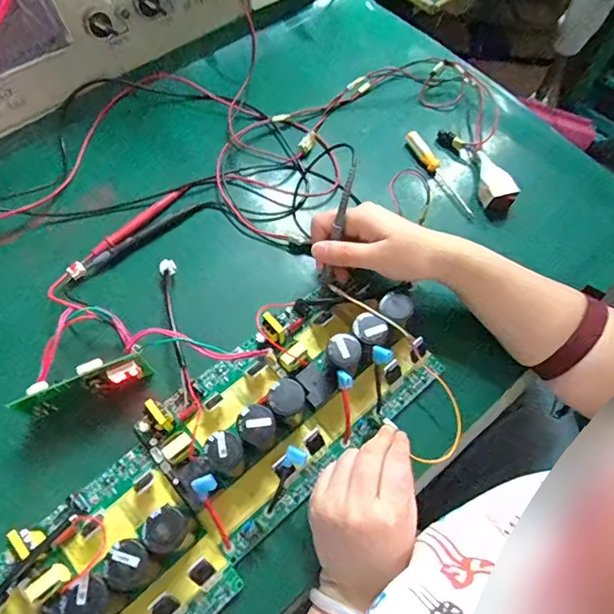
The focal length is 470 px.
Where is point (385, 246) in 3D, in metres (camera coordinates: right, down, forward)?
(0.066, -0.051, 0.394)

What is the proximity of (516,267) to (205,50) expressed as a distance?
1.458 ft

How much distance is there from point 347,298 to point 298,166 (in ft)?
0.66

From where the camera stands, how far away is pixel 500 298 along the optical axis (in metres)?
0.41

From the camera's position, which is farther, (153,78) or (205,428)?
(153,78)

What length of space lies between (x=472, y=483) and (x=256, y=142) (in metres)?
0.53

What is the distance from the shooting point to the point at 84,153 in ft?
1.74

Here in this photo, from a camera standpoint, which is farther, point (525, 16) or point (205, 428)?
point (525, 16)

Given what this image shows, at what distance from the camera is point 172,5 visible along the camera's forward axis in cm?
53.6

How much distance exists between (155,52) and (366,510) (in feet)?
1.76

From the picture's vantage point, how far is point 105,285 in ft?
1.53

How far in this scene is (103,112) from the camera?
540 mm

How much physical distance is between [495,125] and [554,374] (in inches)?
11.82

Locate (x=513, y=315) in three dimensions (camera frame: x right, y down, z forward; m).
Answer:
(0.180, 0.007, 0.410)

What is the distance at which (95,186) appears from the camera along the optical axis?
53.1 centimetres

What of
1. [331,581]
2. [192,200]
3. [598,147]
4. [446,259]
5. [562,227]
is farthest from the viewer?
[598,147]

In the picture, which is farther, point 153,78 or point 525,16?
point 525,16

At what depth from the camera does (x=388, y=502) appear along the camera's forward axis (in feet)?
1.06

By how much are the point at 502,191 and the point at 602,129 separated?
104.3 cm

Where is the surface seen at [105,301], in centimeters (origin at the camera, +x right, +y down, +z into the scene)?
(-19.8, -0.6, 46.2)

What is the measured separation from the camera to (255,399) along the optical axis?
417 mm

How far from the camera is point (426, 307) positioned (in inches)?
18.13

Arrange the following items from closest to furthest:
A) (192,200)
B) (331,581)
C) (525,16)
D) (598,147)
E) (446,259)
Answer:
(331,581), (446,259), (192,200), (525,16), (598,147)
